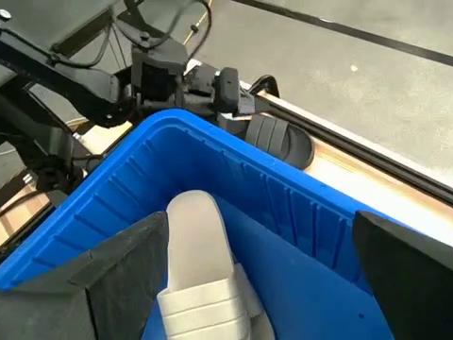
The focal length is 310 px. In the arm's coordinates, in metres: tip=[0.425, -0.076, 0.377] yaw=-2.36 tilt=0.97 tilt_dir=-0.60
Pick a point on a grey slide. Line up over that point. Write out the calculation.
Grey slide: pixel (201, 255)
Going straight down, the gripper lands at: (316, 334)
Gap right in the picture ≈ -0.133 m
Gap up in the picture ≈ 0.087 m
Picture right, in the arm's axes = (cos(yaw), sin(yaw)) = (cos(-2.36), sin(-2.36)) = (-0.710, -0.704)
Picture up, in the arm's axes = (-sin(yaw), cos(yaw)) = (0.704, -0.710)
Move = gap right × picture right + gap up × picture up = -0.133 × (-0.710, -0.704) + 0.087 × (0.704, -0.710) = (0.156, 0.032) m
Target = tip + move = (0.425, -0.076) + (0.156, 0.032) = (0.581, -0.044) m
Distance to move = √(0.156² + 0.032²) = 0.159 m
Already lined up (within 0.02 m)? 0.159 ≥ 0.02, so no
